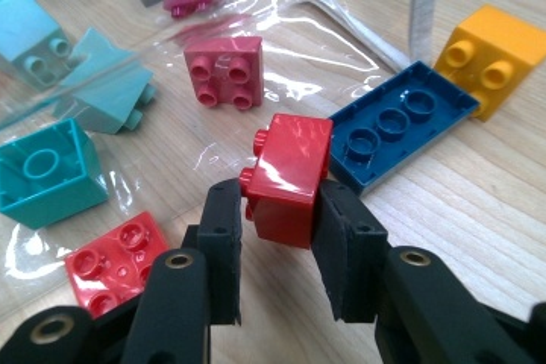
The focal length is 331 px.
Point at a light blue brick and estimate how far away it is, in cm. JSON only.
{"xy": [11, 39], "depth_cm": 15.6}
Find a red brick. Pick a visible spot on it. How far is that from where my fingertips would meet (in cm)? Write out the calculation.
Where the fingertips would meet: at (274, 201), depth ~ 11.2 cm
Red brick: at (290, 177), depth ~ 8.2 cm
Forward = object depth - fingertip depth = 8.2 - 11.2 = -3.0 cm
Right of the fingertips ~ 0.2 cm
Down from the fingertips ~ -0.8 cm
Total distance = sqrt(forward**2 + right**2 + down**2) = sqrt((-3.0)**2 + 0.2**2 + (-0.8)**2) = 3.1 cm
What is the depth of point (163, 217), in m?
0.132
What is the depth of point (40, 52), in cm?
16.2
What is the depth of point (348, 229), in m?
0.069
